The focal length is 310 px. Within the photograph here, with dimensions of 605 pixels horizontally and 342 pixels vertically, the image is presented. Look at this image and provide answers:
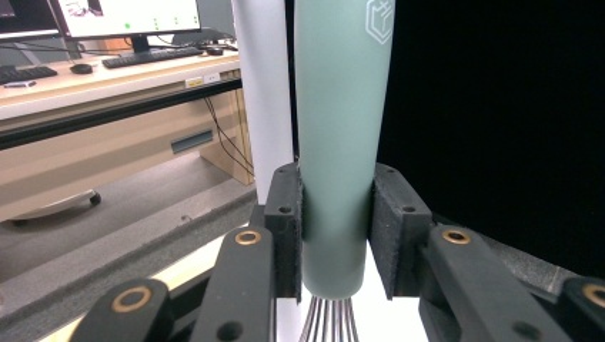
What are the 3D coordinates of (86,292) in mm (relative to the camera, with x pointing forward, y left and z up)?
(1203, 848, -477)

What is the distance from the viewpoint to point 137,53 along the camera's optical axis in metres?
1.461

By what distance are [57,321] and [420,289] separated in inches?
57.81

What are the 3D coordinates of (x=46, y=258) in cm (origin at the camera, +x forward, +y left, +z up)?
(135.8, 113.4, -38.7)

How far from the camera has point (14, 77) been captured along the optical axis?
1135mm

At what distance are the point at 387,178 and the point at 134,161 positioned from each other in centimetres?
145.1

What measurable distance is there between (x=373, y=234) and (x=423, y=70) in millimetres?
722

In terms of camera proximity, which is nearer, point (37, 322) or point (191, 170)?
point (37, 322)

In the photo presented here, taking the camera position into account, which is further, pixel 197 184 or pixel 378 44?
pixel 197 184

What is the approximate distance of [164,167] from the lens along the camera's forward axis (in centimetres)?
199.7

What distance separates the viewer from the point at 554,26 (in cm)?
53.0

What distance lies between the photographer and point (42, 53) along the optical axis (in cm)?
161.7

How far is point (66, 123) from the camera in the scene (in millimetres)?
857

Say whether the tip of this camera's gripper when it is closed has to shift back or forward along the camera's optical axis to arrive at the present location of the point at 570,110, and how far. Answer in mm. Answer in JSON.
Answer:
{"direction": "forward", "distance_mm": 441}

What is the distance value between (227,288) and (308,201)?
43 millimetres

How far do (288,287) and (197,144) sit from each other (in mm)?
1518

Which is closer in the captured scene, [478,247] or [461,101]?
[478,247]

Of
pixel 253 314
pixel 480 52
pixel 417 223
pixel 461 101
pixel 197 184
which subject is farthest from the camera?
pixel 197 184

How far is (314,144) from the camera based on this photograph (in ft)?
0.284

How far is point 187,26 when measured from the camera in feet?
5.114

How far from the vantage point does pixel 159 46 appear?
5.238 feet

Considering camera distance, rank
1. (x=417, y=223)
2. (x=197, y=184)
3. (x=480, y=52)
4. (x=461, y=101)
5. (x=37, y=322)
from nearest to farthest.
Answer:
(x=417, y=223) < (x=480, y=52) < (x=461, y=101) < (x=37, y=322) < (x=197, y=184)

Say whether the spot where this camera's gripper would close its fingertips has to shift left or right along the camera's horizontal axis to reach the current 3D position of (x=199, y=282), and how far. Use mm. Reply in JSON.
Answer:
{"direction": "left", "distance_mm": 33}

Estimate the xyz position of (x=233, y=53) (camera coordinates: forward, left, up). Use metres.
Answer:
(1.511, 0.340, 0.577)

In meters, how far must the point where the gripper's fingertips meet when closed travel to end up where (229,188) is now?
1.706

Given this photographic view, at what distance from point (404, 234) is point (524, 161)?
0.714m

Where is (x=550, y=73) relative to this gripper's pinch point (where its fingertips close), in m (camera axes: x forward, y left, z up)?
(0.443, -0.438, 0.185)
